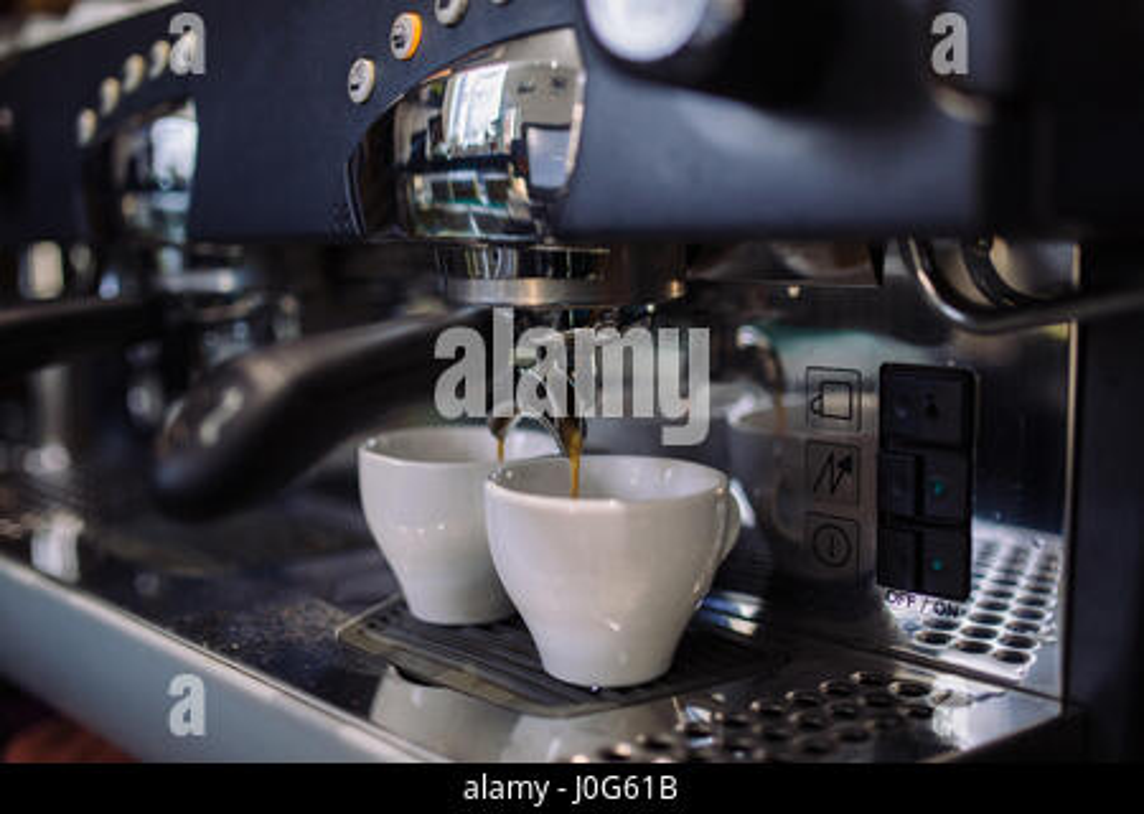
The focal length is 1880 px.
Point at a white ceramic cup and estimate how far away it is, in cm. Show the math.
Location: (608, 558)
Endpoints: (512, 599), (735, 504)
Size in pixels = sqrt((735 - 512)^2 + (599 - 504)^2) = 242 px
Actual size: about 7.2 cm
Depth = focal length * actual size / size in pixels = 1880 * 7.2 / 242 = 55.9 cm
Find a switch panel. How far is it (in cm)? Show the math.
Location: (926, 479)
Endpoints: (926, 367), (926, 591)
Size in pixels = 591 - 367 = 224 px
Actual size: about 7.1 cm
Depth = focal length * actual size / size in pixels = 1880 * 7.1 / 224 = 59.6 cm
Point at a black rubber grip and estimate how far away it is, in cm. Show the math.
Location: (291, 410)
Endpoints: (153, 484), (486, 311)
Size in pixels = sqrt((486 - 153)^2 + (484 - 311)^2) = 375 px
Actual size: about 12.5 cm
Depth = focal length * actual size / size in pixels = 1880 * 12.5 / 375 = 62.7 cm
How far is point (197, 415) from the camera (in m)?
0.628
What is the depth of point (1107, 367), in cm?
56.0
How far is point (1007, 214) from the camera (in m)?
0.445
